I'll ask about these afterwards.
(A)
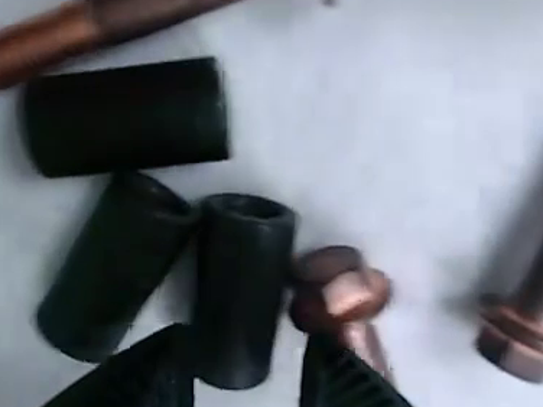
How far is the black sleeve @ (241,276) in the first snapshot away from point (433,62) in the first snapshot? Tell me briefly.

About 55 mm apart.

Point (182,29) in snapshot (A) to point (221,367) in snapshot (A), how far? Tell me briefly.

approx 68 mm

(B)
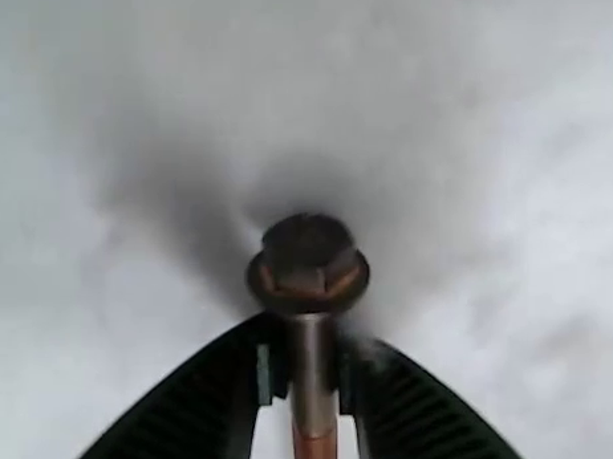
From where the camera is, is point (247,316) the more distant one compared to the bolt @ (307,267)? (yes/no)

Yes

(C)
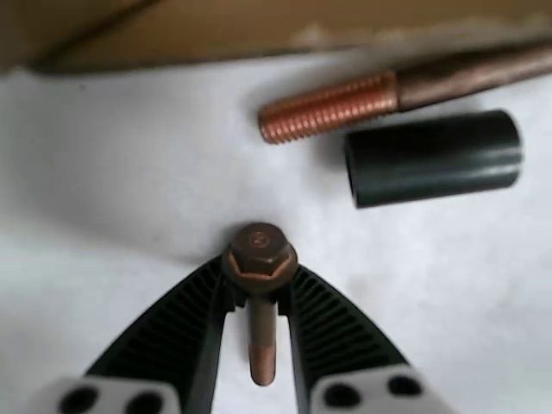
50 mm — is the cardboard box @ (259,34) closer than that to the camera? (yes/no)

No

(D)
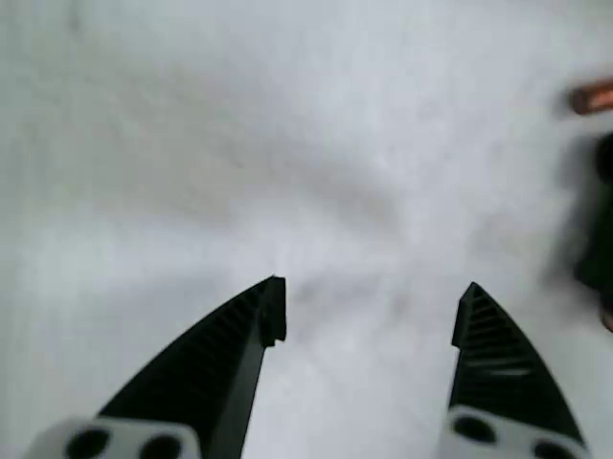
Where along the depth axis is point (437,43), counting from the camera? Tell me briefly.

Roughly 134 mm.

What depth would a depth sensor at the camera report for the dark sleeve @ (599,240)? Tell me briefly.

Maybe 149 mm.

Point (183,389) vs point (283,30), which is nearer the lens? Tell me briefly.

Point (183,389), I think.

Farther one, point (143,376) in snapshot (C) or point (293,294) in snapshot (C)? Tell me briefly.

point (293,294) in snapshot (C)

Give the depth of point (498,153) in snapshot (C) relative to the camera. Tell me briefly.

85 mm from the camera.

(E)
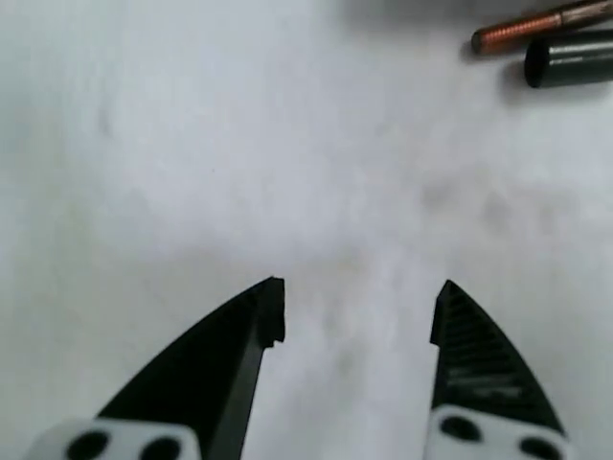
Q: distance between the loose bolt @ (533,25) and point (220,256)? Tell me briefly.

Roughly 145 mm.

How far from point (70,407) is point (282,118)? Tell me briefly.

132 mm

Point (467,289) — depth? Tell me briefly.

Depth: 157 mm.

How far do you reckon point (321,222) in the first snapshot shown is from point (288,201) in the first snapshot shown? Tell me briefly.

Best guess: 9 mm.

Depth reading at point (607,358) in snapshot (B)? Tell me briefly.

Around 128 mm.

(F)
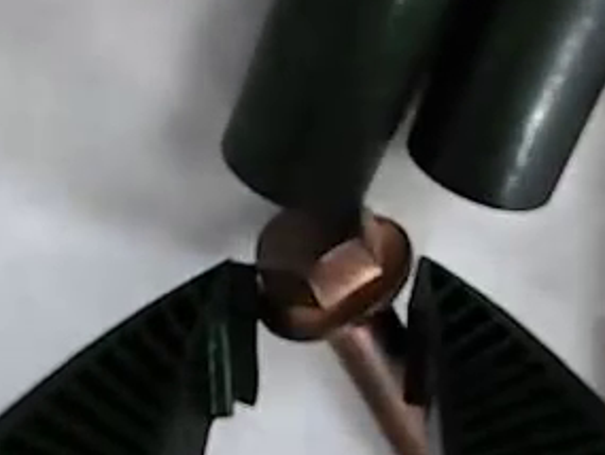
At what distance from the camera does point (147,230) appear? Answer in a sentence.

That's 135 mm.

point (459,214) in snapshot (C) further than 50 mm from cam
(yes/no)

Yes

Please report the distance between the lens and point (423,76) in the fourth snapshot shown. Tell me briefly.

Approximately 137 mm.

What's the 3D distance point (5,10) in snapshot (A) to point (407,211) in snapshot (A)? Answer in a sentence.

I'd say 89 mm.

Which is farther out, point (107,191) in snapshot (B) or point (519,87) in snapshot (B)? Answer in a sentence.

I'd go with point (107,191) in snapshot (B).

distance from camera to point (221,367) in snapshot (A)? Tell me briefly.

About 135 mm from the camera.

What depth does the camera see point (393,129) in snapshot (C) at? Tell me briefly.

Somewhere near 91 mm.

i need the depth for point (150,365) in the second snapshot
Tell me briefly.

Looks like 147 mm.

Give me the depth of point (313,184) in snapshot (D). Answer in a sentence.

The camera is 144 mm from point (313,184) in snapshot (D).

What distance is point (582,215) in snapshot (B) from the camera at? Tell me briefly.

Maybe 113 mm.

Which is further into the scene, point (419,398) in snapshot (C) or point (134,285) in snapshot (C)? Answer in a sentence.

That's point (134,285) in snapshot (C).

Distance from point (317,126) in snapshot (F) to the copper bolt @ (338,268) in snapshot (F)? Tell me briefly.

23 mm or so.

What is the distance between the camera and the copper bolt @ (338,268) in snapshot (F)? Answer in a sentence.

The copper bolt @ (338,268) in snapshot (F) sits about 120 mm away.

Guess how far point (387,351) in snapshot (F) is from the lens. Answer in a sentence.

That's 130 mm.

